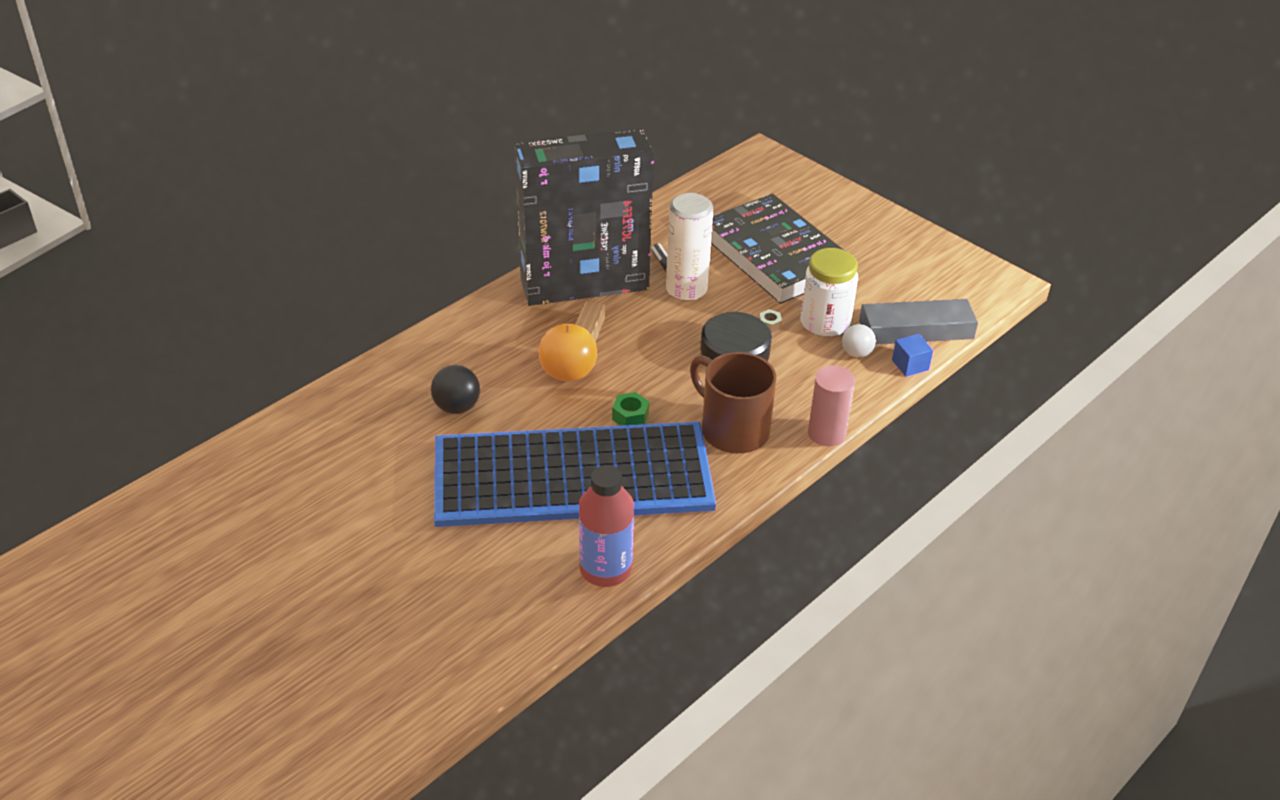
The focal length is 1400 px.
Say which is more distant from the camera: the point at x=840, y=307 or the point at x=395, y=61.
The point at x=395, y=61.

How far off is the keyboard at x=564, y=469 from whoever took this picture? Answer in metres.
Roughly 1.54 m.

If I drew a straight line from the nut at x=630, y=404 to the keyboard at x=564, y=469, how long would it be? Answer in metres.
Roughly 0.13 m.

